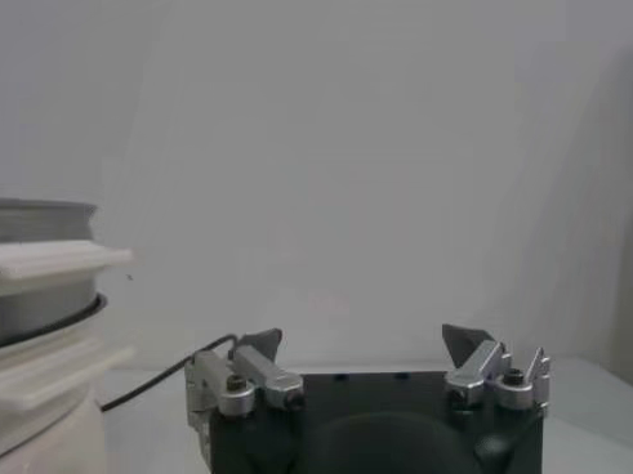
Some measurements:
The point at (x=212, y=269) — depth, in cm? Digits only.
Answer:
58.7
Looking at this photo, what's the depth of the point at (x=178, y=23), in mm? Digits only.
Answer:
568
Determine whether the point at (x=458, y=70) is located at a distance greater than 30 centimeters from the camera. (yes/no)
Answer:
yes
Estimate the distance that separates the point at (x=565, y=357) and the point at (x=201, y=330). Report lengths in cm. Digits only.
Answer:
50.9
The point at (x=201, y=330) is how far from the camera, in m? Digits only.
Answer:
0.593
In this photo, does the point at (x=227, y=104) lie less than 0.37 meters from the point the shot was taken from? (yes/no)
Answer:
no
